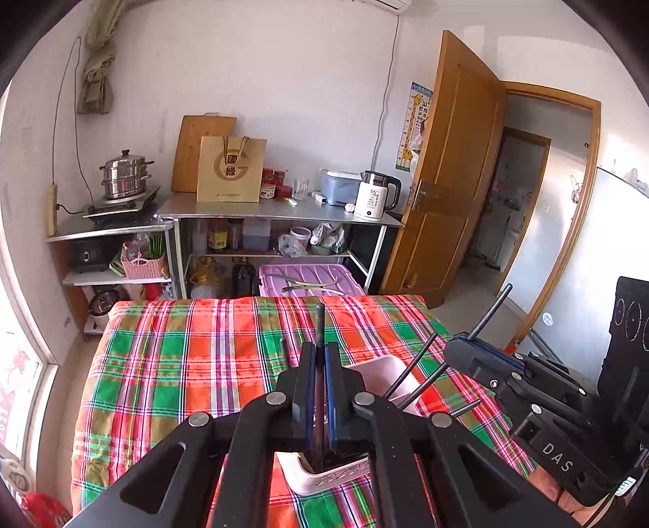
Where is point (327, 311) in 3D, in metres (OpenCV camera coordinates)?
(0.014, 0.059, 0.544)

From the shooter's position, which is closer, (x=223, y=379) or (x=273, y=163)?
(x=223, y=379)

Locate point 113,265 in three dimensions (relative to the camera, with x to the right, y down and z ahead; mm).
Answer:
(-975, -89, 863)

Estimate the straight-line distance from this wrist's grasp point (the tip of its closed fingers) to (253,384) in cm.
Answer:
27.8

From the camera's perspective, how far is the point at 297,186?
1.291 metres

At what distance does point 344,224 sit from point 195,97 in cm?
119.9

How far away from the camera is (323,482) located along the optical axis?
22.3cm

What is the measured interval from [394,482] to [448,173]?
60.18 inches

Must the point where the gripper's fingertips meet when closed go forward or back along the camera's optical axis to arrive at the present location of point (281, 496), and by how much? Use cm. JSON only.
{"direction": "forward", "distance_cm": 8.6}

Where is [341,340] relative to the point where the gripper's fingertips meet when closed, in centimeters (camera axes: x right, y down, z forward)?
(3.9, 7.6, 35.2)

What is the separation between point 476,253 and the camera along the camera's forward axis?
10.223 ft

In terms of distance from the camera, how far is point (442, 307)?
79.81 inches

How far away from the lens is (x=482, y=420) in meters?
0.339

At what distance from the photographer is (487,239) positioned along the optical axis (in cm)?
305.0

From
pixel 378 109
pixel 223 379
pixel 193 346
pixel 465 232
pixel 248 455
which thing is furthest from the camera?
pixel 465 232

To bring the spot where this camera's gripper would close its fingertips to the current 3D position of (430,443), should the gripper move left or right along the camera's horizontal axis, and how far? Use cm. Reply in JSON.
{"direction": "right", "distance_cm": 3.3}

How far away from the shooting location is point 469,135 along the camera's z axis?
1109mm

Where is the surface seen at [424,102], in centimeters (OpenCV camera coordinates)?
(72.5, -127.8, 129.2)

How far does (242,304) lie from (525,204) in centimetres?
406.8

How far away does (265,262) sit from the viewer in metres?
1.480

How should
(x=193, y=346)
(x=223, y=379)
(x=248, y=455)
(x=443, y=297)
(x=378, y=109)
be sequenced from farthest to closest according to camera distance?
(x=443, y=297) → (x=378, y=109) → (x=193, y=346) → (x=223, y=379) → (x=248, y=455)

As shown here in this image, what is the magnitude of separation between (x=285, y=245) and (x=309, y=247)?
0.164m

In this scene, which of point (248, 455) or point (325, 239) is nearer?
point (248, 455)

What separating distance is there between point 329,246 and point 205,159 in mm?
899

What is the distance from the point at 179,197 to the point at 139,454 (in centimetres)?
118.2

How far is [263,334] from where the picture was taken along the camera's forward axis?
1.499 ft

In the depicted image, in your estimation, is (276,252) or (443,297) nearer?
(276,252)
